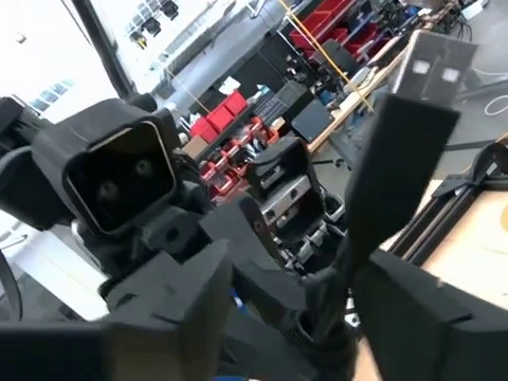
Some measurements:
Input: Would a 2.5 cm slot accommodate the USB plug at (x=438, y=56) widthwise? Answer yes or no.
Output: Yes
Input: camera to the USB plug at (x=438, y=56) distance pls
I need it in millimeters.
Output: 66
